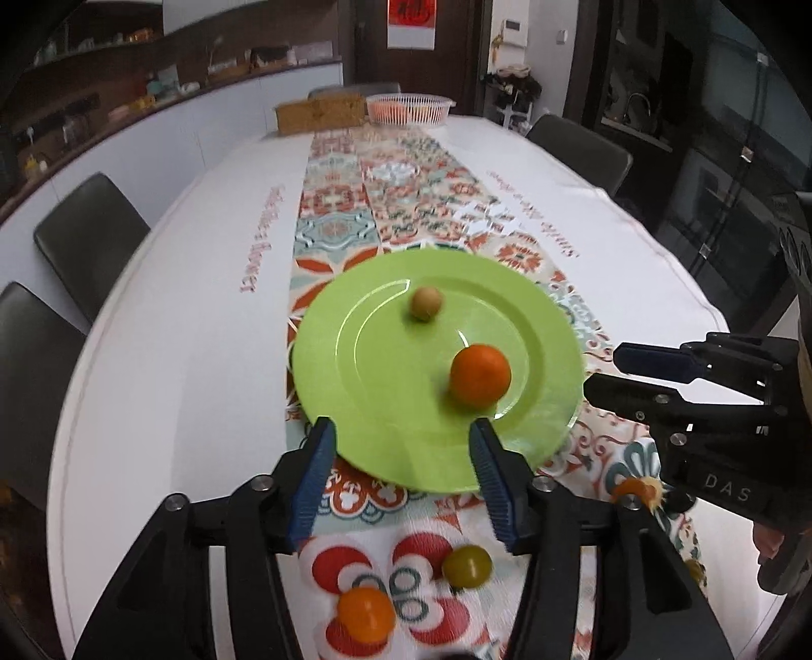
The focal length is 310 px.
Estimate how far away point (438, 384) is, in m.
0.22
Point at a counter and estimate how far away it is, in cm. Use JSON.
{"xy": [167, 355], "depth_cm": 23.8}
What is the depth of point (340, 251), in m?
0.33
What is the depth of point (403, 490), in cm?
17.9
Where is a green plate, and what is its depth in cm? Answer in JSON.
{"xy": [354, 430], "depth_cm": 18.6}
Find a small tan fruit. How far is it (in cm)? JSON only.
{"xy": [426, 302], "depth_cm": 24.3}
